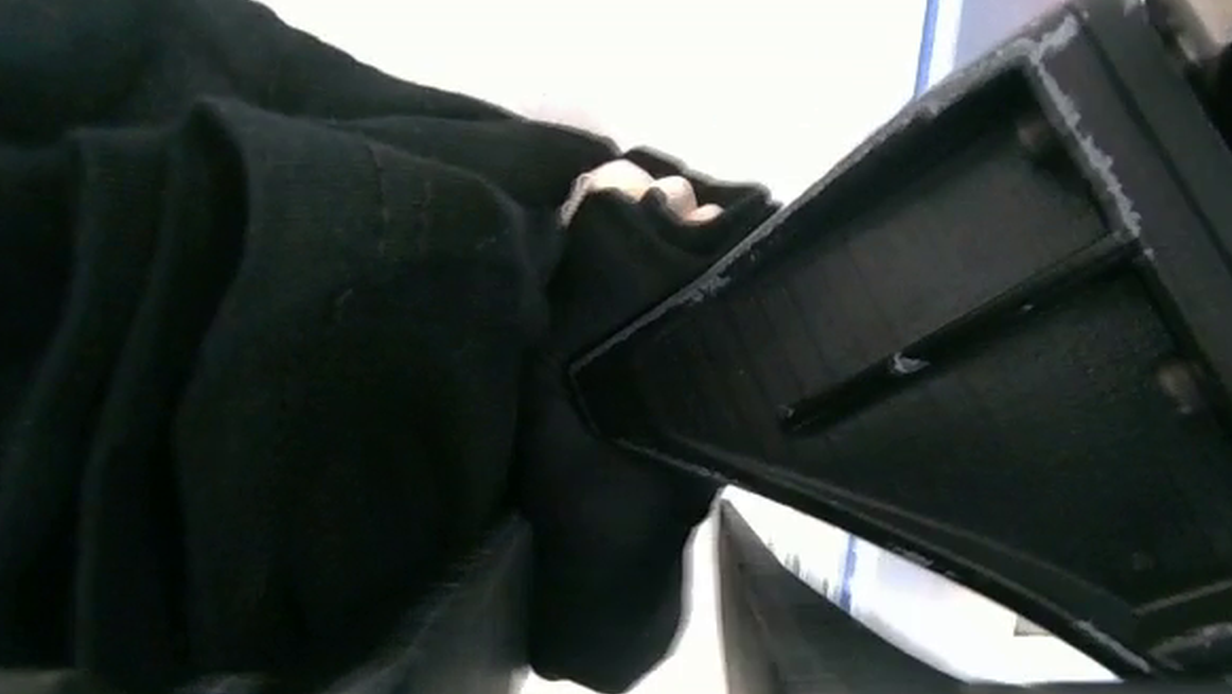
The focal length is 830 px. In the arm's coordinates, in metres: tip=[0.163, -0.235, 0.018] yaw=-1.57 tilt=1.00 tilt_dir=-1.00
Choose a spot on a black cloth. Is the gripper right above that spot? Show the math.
Black cloth: pixel (283, 296)
Going straight down, the gripper lands at: (617, 508)
Offset right in the image ~ -0.049 m
Offset up in the image ~ 0.049 m
Image right, in the arm's axes = (cos(yaw), sin(yaw)) = (cos(-1.57), sin(-1.57)) = (0.001, -1.000)
Image up, in the arm's axes = (-sin(yaw), cos(yaw)) = (1.000, 0.001)
Move = offset right * image right + offset up * image up = -0.049 * (0.001, -1.000) + 0.049 * (1.000, 0.001) = (0.049, 0.049) m
Target = tip + move = (0.163, -0.235) + (0.049, 0.049) = (0.212, -0.186) m
Distance to move = sqrt(0.049**2 + 0.049**2) = 0.069 m
Lined up (within 0.02 m)? 0.069 >= 0.02, so no
